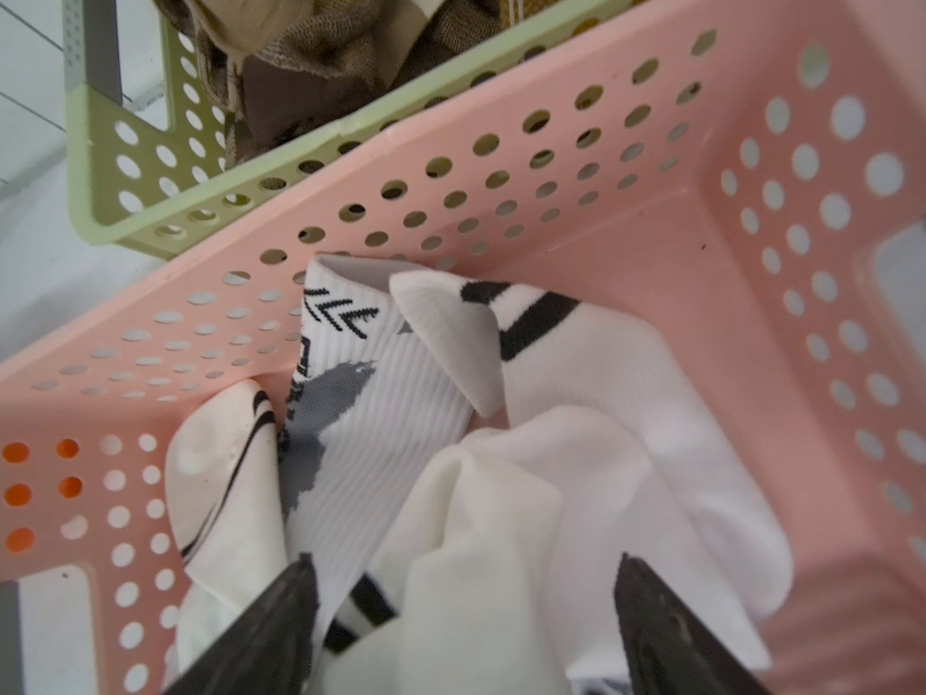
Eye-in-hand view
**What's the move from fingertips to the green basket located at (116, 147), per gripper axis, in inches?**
Approximately 5.4 inches to the left, 3.3 inches up and 4.3 inches forward.

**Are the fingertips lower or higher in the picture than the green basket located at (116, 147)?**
In the picture, the fingertips appear lower than the green basket located at (116, 147).

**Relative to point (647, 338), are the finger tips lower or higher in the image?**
In the image, the finger tips appear lower than point (647, 338).

